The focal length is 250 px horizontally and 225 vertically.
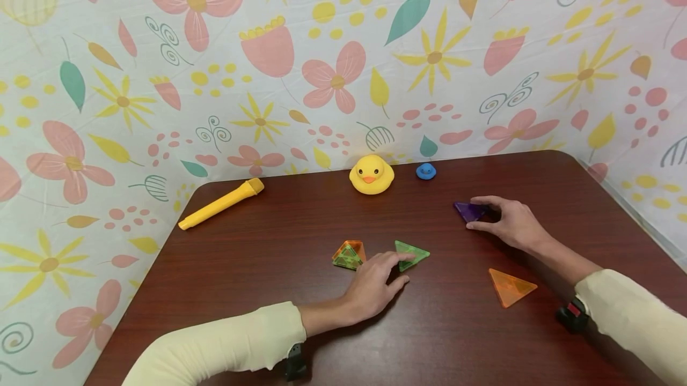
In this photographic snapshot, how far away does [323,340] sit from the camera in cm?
42.8

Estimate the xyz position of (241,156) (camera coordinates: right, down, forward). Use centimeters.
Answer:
(-24.3, -10.8, 66.6)

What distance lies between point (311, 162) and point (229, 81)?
0.28 meters

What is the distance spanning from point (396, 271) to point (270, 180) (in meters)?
0.46

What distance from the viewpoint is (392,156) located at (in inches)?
26.19

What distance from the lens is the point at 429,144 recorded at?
0.62m

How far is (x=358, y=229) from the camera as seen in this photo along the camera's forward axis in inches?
22.23

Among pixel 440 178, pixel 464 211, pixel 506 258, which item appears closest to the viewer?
pixel 506 258

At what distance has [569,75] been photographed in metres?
0.47

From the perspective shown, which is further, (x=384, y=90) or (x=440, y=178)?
(x=440, y=178)

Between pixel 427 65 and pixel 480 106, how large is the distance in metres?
0.15

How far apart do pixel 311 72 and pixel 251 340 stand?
19.04 inches

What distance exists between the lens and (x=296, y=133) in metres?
0.59

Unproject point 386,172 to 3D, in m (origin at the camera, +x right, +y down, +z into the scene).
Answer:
(0.123, -0.054, 0.599)

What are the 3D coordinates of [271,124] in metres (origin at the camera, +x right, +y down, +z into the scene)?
(-0.138, -0.170, 0.568)

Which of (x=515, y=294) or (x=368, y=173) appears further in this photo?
(x=368, y=173)

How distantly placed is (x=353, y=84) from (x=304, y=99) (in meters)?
0.10

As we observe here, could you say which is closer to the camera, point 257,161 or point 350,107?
point 350,107

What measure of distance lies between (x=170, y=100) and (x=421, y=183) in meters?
0.61

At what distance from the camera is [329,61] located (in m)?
0.45

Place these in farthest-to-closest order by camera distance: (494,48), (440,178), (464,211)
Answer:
(440,178) > (464,211) > (494,48)

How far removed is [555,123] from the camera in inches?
22.09

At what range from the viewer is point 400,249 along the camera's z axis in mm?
512
